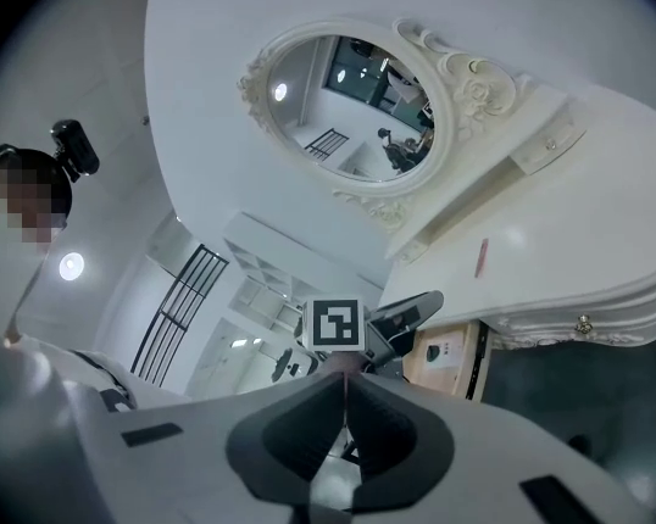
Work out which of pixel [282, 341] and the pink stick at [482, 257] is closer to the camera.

The pink stick at [482, 257]

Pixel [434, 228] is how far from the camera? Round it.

About 62 cm

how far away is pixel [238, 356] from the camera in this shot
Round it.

About 374 cm

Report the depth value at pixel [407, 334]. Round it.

About 22 cm

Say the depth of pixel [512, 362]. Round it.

About 26 cm

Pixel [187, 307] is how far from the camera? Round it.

About 318 cm

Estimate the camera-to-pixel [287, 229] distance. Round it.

About 133 cm

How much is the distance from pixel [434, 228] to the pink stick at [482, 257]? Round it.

About 33 cm

